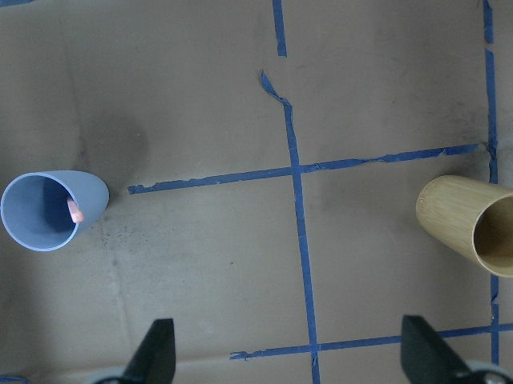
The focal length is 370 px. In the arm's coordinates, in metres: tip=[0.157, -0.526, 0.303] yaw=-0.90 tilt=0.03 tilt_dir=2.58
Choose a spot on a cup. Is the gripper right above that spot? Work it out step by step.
Cup: at (92, 200)
Going straight down, the gripper lands at: (276, 213)
Error right in the image ≈ -0.196 m
Error up in the image ≈ 0.028 m
Image right, in the arm's axes = (cos(yaw), sin(yaw)) = (cos(-0.90), sin(-0.90)) = (0.622, -0.783)
Image up, in the arm's axes = (-sin(yaw), cos(yaw)) = (0.783, 0.622)
Move = error right * image right + error up * image up = -0.196 * (0.622, -0.783) + 0.028 * (0.783, 0.622) = (-0.100, 0.171) m
Goal = tip + move = (0.157, -0.526) + (-0.100, 0.171) = (0.057, -0.355) m
Distance to move = sqrt((-0.100)^2 + 0.171^2) = 0.198 m
Lined up (within 0.02 m)? 0.198 >= 0.02, so no
